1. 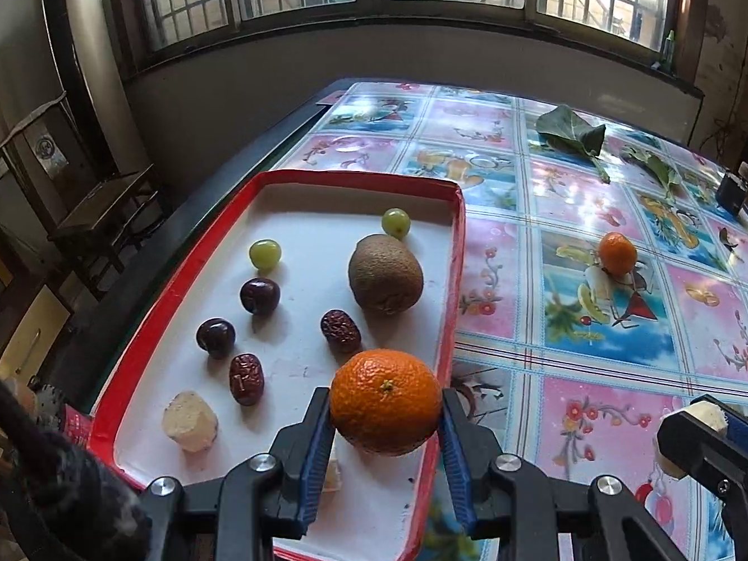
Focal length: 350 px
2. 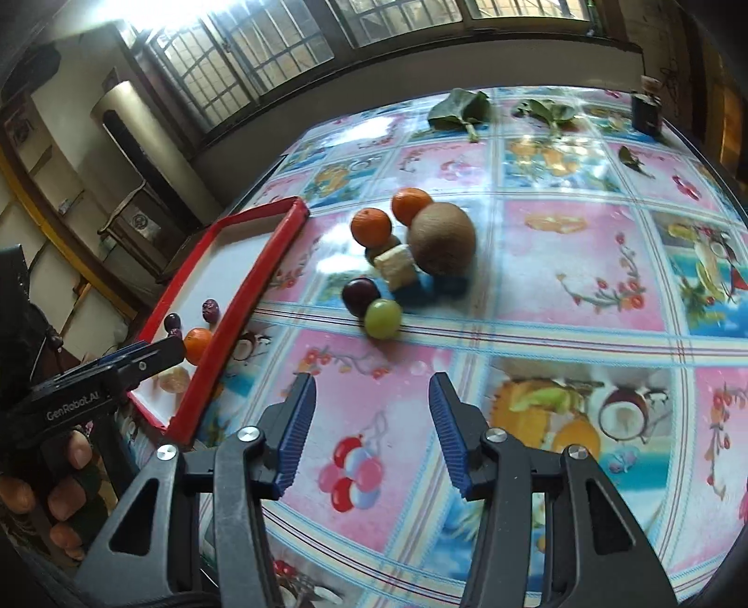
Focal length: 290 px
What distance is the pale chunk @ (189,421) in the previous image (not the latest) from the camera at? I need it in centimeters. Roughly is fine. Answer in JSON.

{"estimate_cm": 16}

